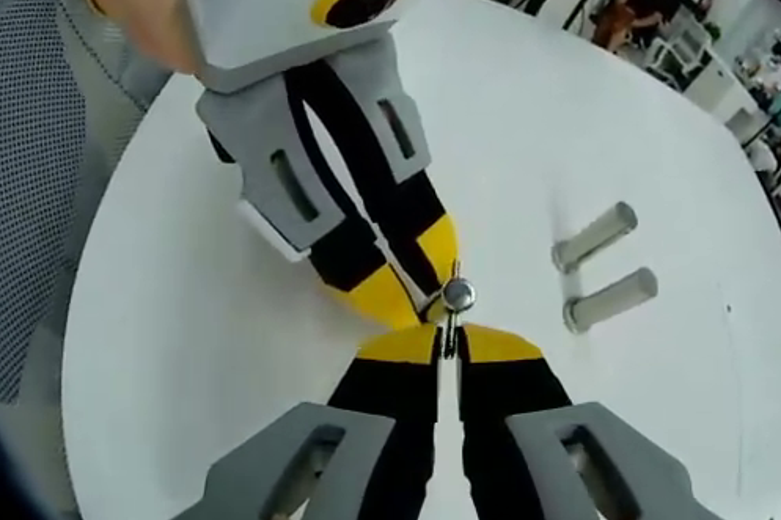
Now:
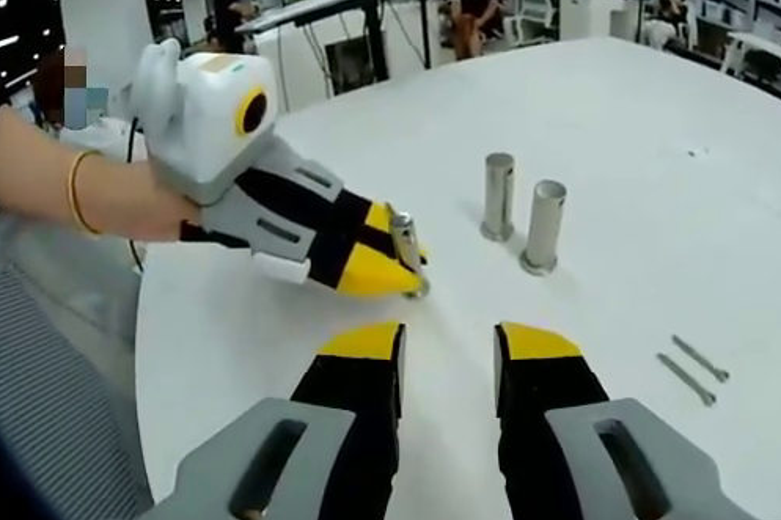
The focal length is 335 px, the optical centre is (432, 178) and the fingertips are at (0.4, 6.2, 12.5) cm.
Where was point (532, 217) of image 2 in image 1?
[611, 286]
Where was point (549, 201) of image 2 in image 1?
[636, 290]
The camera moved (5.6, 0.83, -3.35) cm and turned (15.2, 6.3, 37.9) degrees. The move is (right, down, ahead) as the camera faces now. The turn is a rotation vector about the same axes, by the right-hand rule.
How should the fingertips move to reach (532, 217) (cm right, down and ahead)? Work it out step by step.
Match in image 1: (611, 286)
Lens distortion: too large to triangulate
Depth ≈ 19.7 cm
Right of the camera ≈ 6.1 cm
Down from the camera ≈ 2.4 cm
Offset = (right, down, depth) − fingertips = (6.1, 2.4, 19.7) − (0.4, 6.2, 12.5) = (5.7, -3.8, 7.2) cm
Between the fingers? no
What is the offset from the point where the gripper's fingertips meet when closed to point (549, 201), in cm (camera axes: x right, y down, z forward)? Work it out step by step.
Match in image 1: (636, 290)
Lens distortion: too large to triangulate
Depth ≈ 18.2 cm
Right of the camera ≈ 6.7 cm
Down from the camera ≈ 1.3 cm
Offset = (right, down, depth) − fingertips = (6.7, 1.3, 18.2) − (0.4, 6.2, 12.5) = (6.3, -4.9, 5.7) cm
Between the fingers? no
